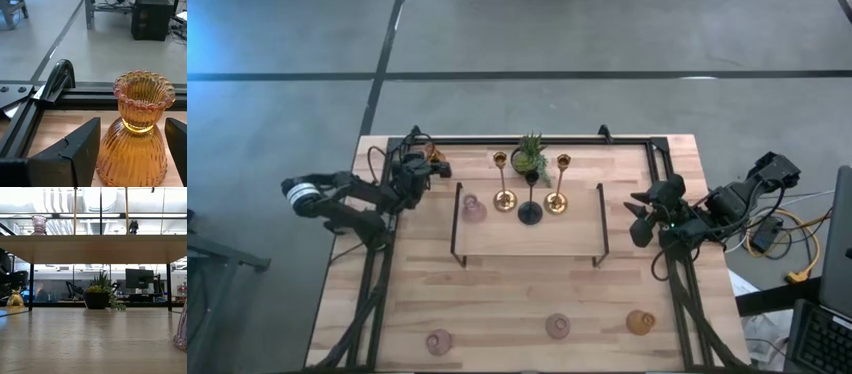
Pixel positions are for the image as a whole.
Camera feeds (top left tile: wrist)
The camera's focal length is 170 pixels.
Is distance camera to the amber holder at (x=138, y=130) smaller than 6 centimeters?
No.
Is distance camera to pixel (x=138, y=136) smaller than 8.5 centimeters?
No.
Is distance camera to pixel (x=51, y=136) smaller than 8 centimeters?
No.
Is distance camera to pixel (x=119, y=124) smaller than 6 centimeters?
No.
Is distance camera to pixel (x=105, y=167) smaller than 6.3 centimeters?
No.
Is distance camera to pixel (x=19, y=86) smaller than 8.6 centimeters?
No.
